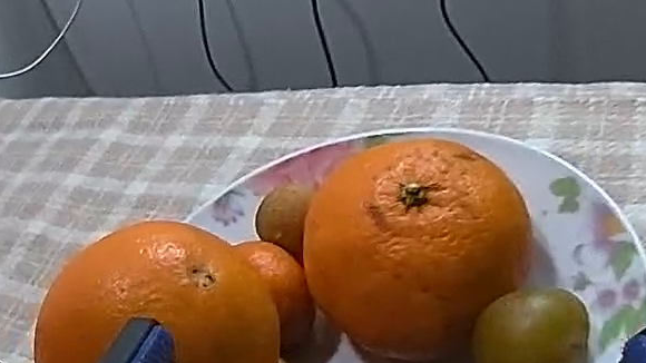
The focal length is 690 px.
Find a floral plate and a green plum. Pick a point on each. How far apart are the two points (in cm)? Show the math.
Floral plate: at (613, 295), depth ≈ 19.6 cm
Green plum: at (531, 331), depth ≈ 17.6 cm
Difference across the image ≈ 3.0 cm
Depth difference = 19.6 − 17.6 = 2.0 cm
Distance = √(difference across the image² + depth difference²) = √(3.0² + 2.0²) = 3.6 cm
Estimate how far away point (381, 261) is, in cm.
19.0
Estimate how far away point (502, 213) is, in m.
0.198
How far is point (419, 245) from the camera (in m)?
0.189
